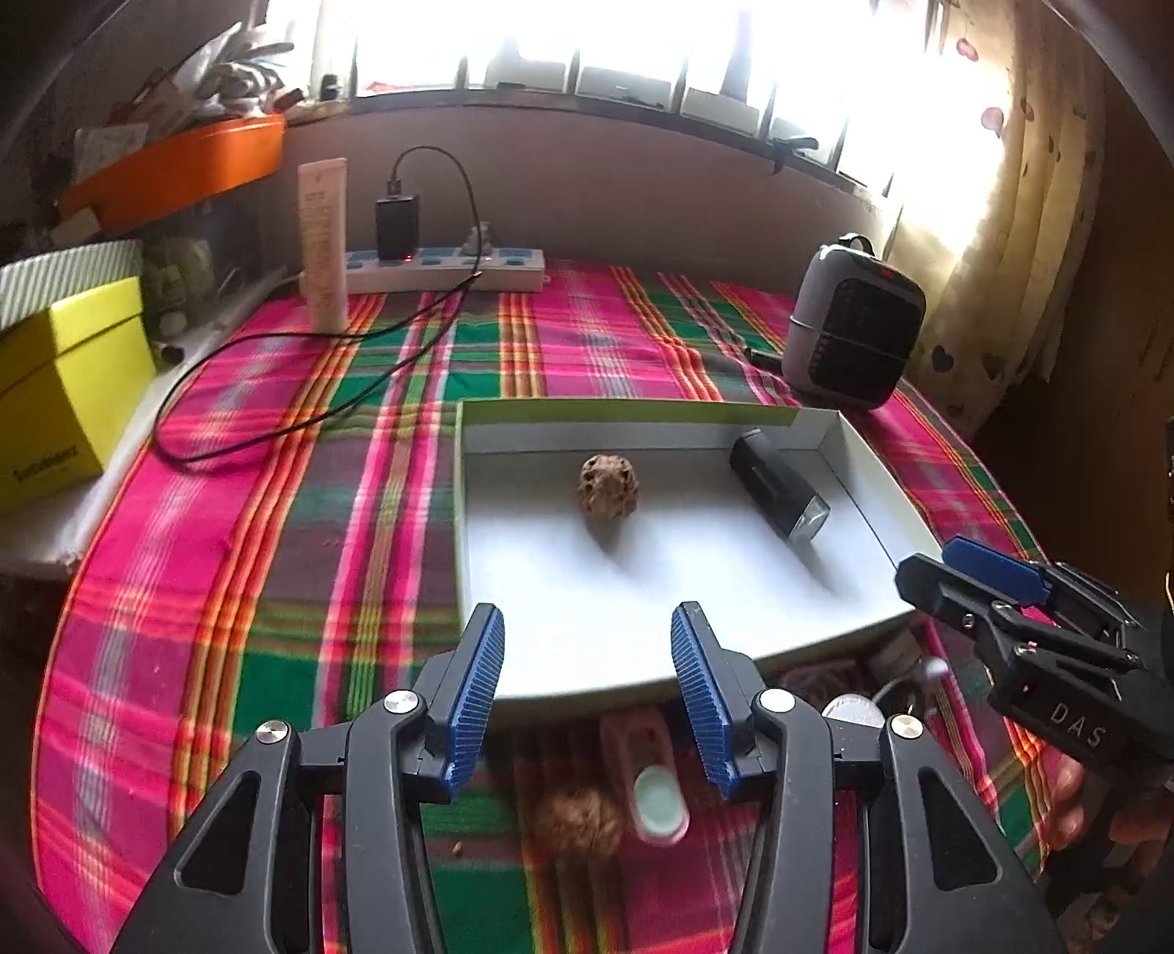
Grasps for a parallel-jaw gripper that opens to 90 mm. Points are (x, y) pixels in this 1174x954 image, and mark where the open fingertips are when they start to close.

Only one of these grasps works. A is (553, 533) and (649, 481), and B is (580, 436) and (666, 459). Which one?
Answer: A

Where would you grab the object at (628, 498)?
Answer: [[555, 490], [654, 515]]

